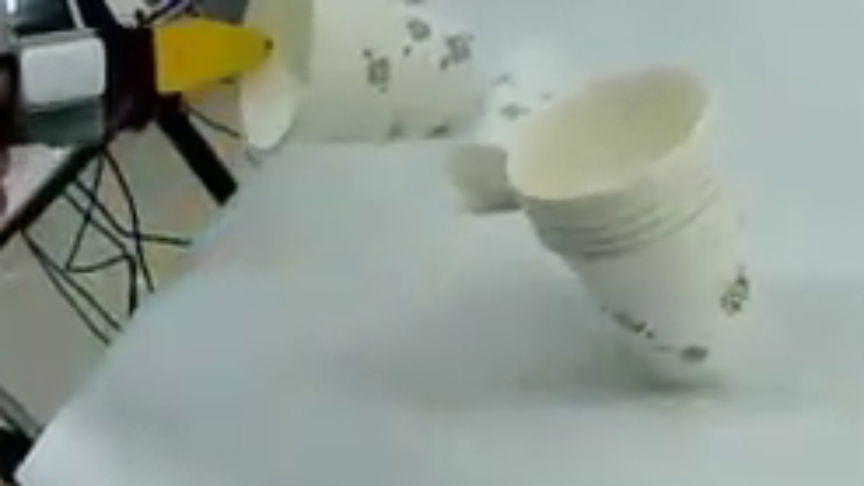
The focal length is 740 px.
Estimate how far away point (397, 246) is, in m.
0.47
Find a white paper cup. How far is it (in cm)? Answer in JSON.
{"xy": [676, 295], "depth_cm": 24.7}
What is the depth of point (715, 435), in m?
0.26
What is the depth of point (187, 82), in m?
0.23
